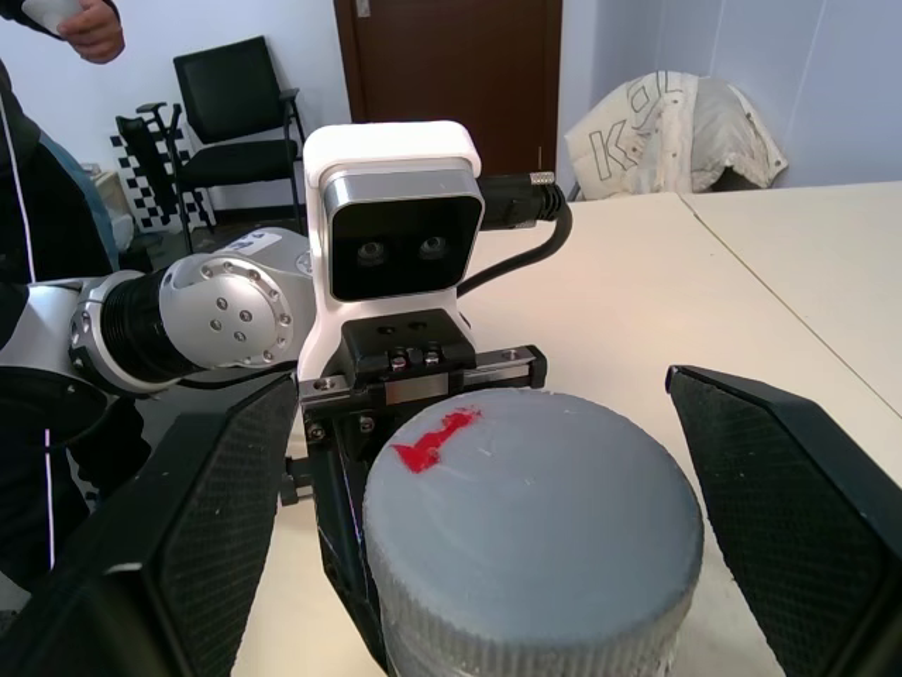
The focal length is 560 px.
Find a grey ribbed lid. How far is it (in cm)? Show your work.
Location: (537, 553)
Edges: (365, 533), (702, 533)
Apparent size = 702 − 365 = 337 px
Real size ≈ 4.6 cm
Distance = focal length × real size / apparent size = 560 × 4.6 / 337 = 7.6 cm
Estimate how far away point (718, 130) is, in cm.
113.3
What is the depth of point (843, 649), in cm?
6.1
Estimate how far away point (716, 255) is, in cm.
54.0
